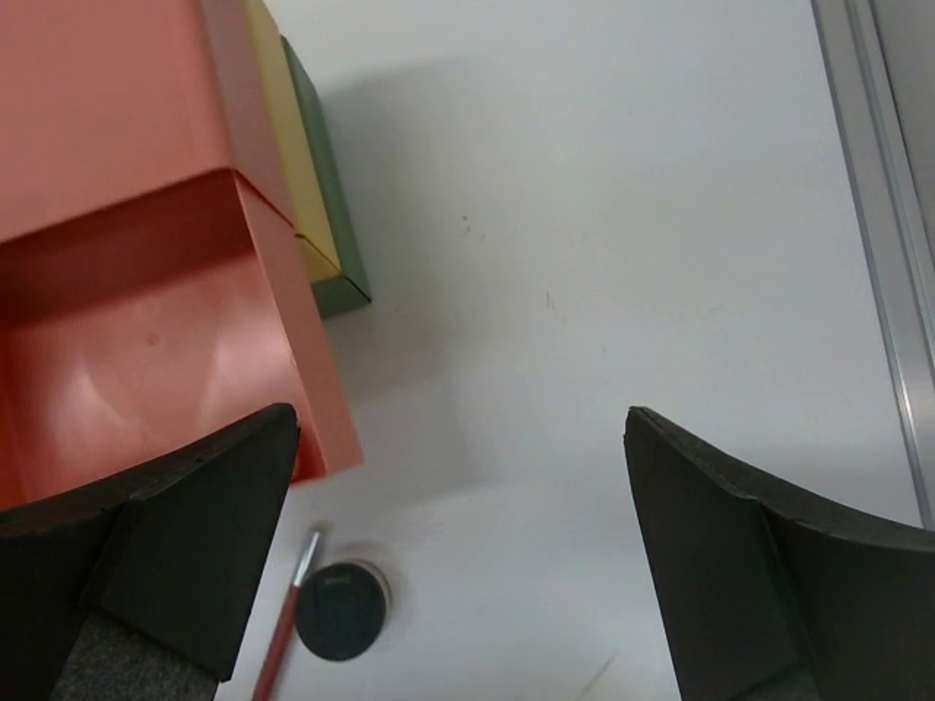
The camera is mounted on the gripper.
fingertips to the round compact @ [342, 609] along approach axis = 2.9 cm
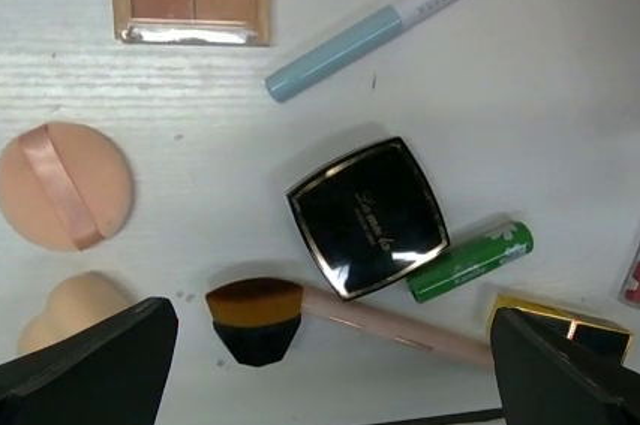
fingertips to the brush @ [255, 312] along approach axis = 7.2 cm
